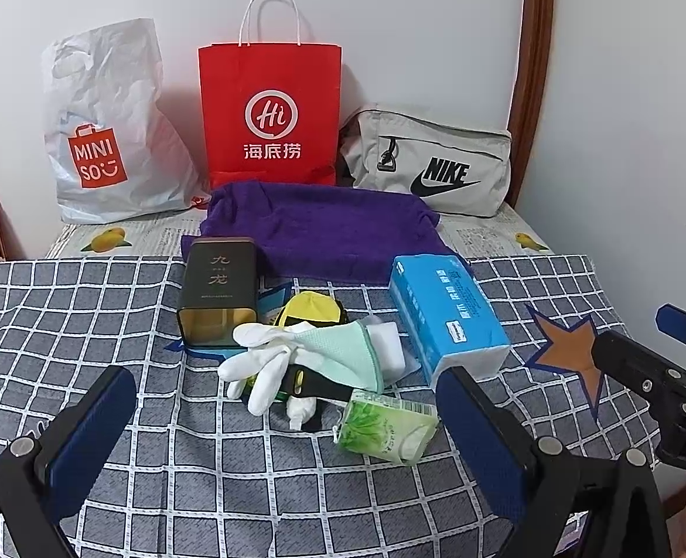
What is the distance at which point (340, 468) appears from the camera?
276 millimetres

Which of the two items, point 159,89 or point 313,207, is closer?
point 159,89

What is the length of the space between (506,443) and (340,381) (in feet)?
0.759

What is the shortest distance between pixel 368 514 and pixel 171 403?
201mm

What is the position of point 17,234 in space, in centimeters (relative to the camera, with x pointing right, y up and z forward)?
(-78.1, 10.3, 60.3)

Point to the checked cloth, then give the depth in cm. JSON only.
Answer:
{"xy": [87, 305], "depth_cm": 36.4}

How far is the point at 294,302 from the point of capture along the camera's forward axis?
0.365 metres

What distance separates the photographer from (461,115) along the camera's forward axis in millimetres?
751

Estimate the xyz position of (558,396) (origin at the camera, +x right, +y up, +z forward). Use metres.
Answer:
(0.250, -0.132, 0.342)

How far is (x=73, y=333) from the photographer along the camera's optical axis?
1.081 feet

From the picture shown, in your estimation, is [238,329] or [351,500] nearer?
[351,500]

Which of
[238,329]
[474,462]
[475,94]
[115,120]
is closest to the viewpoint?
[474,462]

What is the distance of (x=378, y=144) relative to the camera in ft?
2.013

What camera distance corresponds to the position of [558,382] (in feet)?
1.164

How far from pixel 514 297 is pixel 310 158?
39.7 centimetres

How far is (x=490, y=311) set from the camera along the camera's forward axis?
1.218ft

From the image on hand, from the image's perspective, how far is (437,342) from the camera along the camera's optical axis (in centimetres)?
33.5

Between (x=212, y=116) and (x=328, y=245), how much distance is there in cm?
28.4

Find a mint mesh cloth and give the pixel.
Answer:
[345,351]
